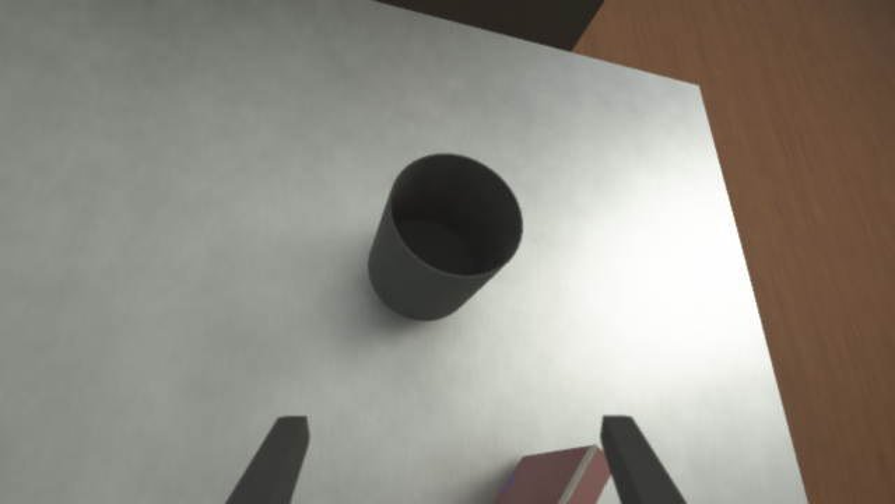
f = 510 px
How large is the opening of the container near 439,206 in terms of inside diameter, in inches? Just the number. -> 2.8
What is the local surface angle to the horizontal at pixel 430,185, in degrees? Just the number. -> 89
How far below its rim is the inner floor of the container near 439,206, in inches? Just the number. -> 2.9
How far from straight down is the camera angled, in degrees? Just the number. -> 30
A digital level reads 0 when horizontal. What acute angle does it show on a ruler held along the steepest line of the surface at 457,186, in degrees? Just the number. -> 89
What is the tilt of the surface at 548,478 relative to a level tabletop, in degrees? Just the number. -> 90
